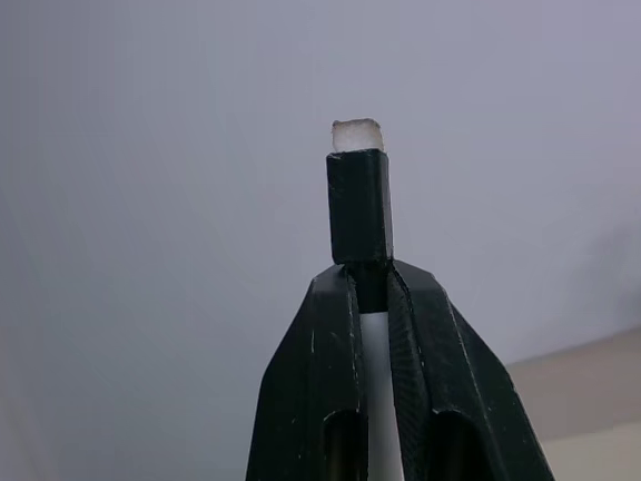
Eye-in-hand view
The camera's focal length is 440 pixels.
From where the picture was taken, the black marker located at (357, 204) is about 9.3 cm away.
The distance from the camera to the point at (115, 333) comes out to 77.2 cm.
The distance from the camera to the point at (377, 239) comes out to 9.2 cm.
The range from the camera to the point at (121, 182) is 75.1 cm.
The distance from the point at (120, 264) to the point at (100, 313) is 9.8 cm.
Seen from the camera, the point at (495, 370) lies at a depth of 6.5 cm.
As far as I can tell, the point at (161, 321) is 76.0 cm from the camera.
Relative to the camera, the point at (120, 264) sits at a depth of 75.8 cm.
